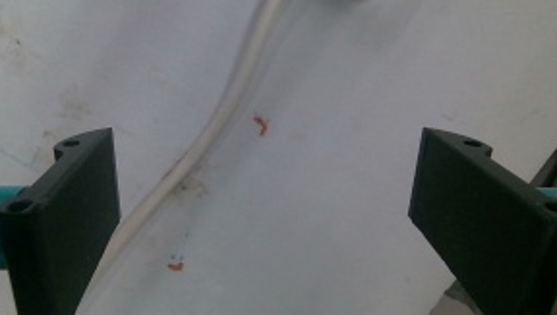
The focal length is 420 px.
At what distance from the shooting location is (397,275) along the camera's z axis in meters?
0.256

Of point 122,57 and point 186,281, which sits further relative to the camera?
point 186,281

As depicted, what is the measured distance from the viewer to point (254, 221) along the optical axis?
24.2 centimetres

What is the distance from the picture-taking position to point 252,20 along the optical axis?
0.222 metres

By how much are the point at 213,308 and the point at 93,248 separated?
0.571 ft

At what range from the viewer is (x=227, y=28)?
22.1 centimetres

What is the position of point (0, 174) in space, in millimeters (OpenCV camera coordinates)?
(-159, 10, 224)

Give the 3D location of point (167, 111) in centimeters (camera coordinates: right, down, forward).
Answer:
(-6.2, -2.6, 22.6)

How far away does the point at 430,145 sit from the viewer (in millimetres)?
114

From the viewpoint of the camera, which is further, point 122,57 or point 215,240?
point 215,240

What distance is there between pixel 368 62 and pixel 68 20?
0.163 metres

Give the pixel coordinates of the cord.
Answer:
[225, 116]

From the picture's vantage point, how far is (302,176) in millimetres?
240

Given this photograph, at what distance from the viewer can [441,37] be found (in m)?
0.233

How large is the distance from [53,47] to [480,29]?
22.9cm

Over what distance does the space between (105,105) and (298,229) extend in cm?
13.0

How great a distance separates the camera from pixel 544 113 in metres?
0.246
